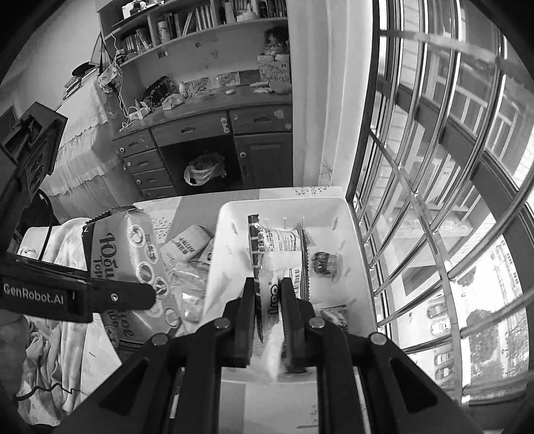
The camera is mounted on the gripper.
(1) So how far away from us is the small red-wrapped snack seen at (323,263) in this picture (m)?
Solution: 0.36m.
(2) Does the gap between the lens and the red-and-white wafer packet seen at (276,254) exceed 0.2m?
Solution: No.
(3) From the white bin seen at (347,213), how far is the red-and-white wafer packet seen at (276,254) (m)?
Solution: 0.29m.
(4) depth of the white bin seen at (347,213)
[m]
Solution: 0.36m.
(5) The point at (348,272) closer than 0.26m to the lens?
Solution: No.
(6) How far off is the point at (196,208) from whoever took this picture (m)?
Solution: 0.52m.
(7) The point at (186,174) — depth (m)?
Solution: 1.36m.
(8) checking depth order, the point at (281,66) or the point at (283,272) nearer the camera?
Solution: The point at (283,272).
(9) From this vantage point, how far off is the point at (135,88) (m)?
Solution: 1.02m.
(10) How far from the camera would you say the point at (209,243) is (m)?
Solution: 0.44m.
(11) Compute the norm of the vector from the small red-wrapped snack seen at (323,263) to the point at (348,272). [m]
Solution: 0.05m.
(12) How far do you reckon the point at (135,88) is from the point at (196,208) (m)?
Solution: 1.39m.
